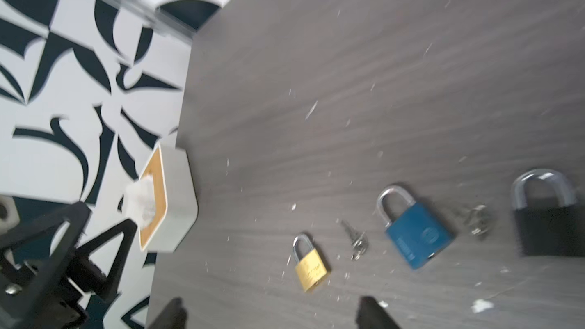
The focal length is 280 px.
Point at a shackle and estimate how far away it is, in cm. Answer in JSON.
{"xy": [552, 177], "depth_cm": 18.2}
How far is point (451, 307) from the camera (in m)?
0.204
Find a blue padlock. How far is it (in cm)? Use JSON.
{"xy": [418, 234], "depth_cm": 22.1}
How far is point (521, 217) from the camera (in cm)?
18.2
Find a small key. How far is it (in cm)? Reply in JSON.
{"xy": [358, 237], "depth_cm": 27.1}
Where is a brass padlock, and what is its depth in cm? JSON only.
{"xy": [311, 269], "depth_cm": 29.5}
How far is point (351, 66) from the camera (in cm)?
33.0
